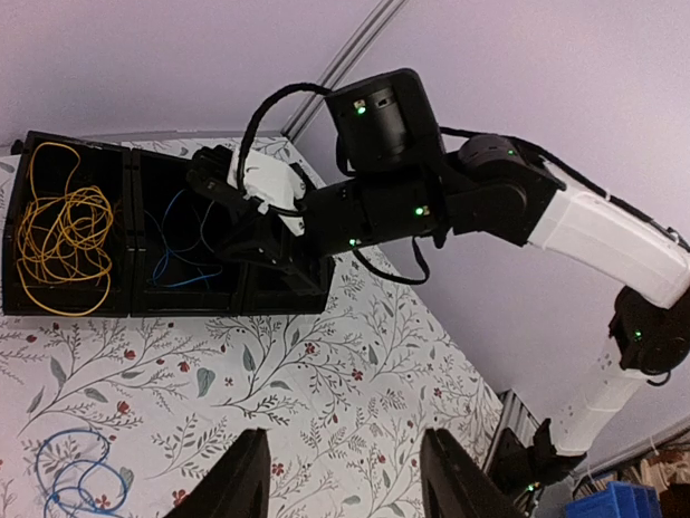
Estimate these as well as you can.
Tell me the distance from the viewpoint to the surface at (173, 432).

11.6 inches.

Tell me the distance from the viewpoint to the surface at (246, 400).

14.3 inches.

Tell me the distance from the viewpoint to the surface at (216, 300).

14.5 inches.

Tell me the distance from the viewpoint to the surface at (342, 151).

10.6 inches.

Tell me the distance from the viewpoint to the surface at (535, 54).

21.2 inches.

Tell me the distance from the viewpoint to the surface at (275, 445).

13.8 inches.

